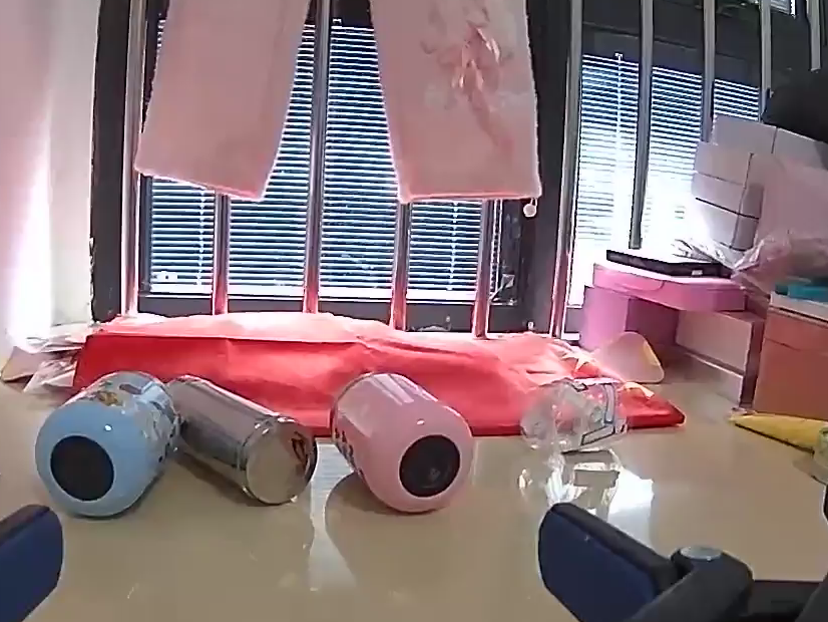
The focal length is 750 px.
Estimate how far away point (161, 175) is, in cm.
96.2
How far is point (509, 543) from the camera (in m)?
0.477
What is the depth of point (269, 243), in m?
1.106
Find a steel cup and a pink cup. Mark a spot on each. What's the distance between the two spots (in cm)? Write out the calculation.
Steel cup: pixel (246, 449), depth ≈ 51.7 cm
Pink cup: pixel (401, 453), depth ≈ 51.1 cm
Difference in the image plane ≈ 10.8 cm
Depth difference = 51.7 − 51.1 = 0.6 cm
Total distance = √(difference in the image plane² + depth difference²) = √(10.8² + 0.6²) = 10.8 cm
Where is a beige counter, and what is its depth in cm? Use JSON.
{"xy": [306, 619], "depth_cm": 38.7}
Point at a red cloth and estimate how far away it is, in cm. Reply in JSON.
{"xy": [256, 365], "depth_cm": 81.4}
